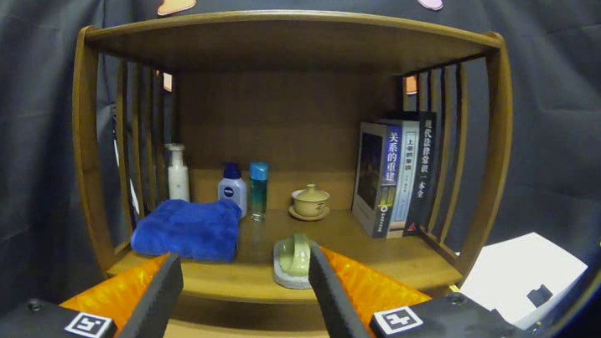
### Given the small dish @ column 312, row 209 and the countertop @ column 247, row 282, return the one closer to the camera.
The countertop.

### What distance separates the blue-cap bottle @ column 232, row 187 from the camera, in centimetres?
60.0 cm.

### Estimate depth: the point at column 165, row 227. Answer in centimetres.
40.8 cm.

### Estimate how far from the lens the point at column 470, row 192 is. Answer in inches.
36.8 in.

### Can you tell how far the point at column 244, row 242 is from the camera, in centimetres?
50.5 cm.

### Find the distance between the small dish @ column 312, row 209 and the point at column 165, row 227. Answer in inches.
12.6 in.

